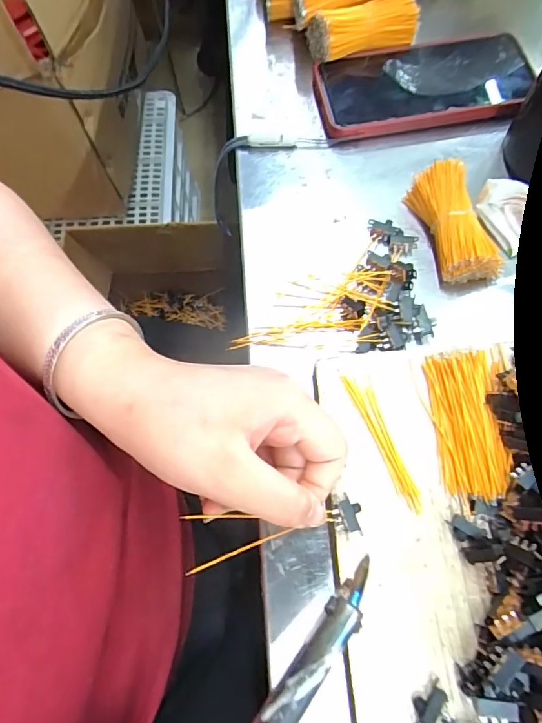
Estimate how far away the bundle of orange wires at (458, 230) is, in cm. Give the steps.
Opposite edges: (432, 163), (481, 282)
Real span ≈ 8.6 cm
Span in the image = √((481 - 432)² + (282 - 163)²) = 129 px
Focal length ≈ 450 px
Distance = focal length × real span / span in the image = 450 × 8.6 / 129 = 30.0 cm
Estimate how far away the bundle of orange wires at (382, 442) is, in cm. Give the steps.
Opposite edges: (350, 378), (419, 513)
Real span ≈ 8.4 cm
Span in the image = √((419 - 350)² + (513 - 378)²) = 152 px
Distance = focal length × real span / span in the image = 450 × 8.4 / 152 = 24.9 cm
